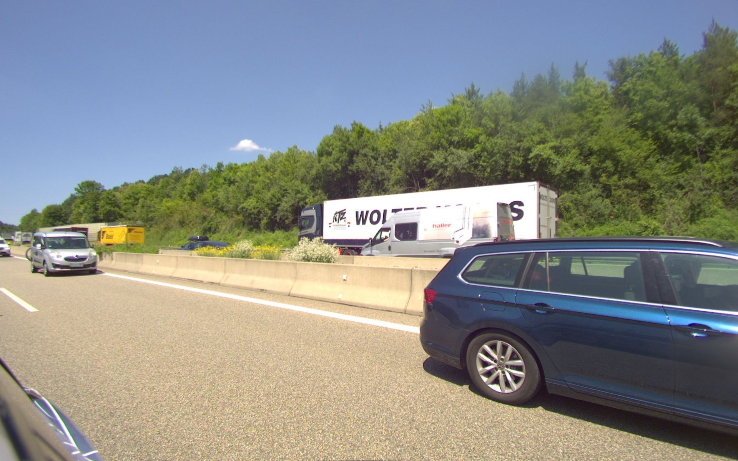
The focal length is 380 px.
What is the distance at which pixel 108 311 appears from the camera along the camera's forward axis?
7910 millimetres

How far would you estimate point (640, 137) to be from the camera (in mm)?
29558

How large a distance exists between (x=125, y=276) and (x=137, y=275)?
44 centimetres

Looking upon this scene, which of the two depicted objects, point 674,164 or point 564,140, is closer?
point 674,164

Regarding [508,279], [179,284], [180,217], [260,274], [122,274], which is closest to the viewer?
[508,279]

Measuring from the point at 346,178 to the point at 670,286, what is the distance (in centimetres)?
4762

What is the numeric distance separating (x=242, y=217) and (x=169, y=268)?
50.4m

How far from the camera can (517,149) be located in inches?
1401

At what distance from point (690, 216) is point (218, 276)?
30.1 m

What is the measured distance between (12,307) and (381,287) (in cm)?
830

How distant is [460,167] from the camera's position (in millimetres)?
36213

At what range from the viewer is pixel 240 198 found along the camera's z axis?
62.8 metres

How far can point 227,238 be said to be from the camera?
63046 millimetres

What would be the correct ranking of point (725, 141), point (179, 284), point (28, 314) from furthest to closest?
point (725, 141) → point (179, 284) → point (28, 314)

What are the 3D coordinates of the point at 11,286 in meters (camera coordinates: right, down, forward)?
(-11.76, 1.84, 12.82)

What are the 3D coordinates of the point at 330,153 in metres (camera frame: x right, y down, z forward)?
(-4.49, -10.09, 52.25)

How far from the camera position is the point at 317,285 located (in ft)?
29.7

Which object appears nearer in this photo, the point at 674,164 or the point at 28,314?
the point at 28,314

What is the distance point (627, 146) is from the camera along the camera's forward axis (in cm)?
3179

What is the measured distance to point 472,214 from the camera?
48.5 feet

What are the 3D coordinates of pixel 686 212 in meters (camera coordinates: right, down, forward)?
(21.74, -1.11, 25.82)

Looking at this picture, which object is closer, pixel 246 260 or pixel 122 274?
pixel 246 260

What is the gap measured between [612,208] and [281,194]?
41020 mm
